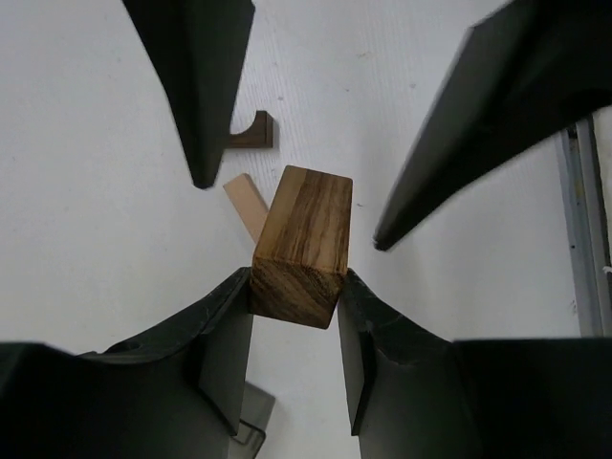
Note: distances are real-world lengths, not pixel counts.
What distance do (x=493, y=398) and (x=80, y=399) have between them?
0.045m

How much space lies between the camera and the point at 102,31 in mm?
367

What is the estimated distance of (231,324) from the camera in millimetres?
107

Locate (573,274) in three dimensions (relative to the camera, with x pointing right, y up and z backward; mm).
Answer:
(244, -37, -341)

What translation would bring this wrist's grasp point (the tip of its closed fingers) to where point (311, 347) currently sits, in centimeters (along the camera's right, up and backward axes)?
(0.8, -9.6, -22.4)

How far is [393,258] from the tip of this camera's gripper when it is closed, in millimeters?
225

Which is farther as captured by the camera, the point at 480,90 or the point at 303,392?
the point at 303,392

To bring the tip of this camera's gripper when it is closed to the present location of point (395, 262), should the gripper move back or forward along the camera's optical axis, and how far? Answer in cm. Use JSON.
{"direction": "forward", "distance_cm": 20.8}

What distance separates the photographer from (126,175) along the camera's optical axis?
37.8 cm

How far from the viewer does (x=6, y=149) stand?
0.389 meters

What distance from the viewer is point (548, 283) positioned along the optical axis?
1.129ft

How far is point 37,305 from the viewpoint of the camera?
0.403 m

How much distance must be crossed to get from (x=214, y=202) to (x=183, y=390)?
12.47 inches

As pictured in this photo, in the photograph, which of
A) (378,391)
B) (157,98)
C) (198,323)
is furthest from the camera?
(157,98)

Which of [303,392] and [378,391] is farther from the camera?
[303,392]

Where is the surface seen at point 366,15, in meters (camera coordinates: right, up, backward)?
(0.053, 0.200, -0.339)

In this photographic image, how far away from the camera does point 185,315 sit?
0.095m

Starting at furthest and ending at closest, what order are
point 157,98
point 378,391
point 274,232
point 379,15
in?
point 157,98
point 379,15
point 274,232
point 378,391

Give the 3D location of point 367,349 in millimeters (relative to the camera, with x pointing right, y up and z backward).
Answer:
(12, -23, -74)

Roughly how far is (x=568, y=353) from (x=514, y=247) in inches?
13.95

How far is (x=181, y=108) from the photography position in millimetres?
100

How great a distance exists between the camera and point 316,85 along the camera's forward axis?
35.0 cm

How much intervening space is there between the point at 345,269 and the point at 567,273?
12.53 inches

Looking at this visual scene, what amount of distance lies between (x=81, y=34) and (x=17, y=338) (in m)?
0.330

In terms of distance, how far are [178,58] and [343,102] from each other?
0.281 meters

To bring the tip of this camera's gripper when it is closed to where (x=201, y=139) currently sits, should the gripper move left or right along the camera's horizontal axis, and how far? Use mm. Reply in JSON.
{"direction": "left", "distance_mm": 25}

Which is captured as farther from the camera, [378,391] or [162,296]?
[162,296]
